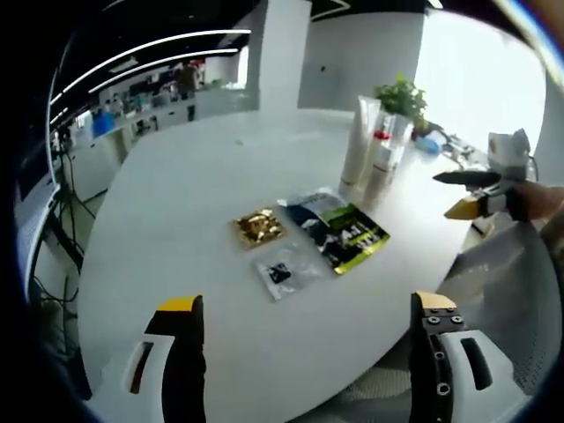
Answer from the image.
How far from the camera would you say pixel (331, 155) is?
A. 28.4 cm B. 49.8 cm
B
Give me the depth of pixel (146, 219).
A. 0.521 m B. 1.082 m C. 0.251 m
C
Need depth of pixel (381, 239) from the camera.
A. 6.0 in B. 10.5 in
B
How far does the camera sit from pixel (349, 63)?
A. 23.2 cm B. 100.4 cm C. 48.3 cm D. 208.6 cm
D
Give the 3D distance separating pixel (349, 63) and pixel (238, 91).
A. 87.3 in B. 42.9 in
A
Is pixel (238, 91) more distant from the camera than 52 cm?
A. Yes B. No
A
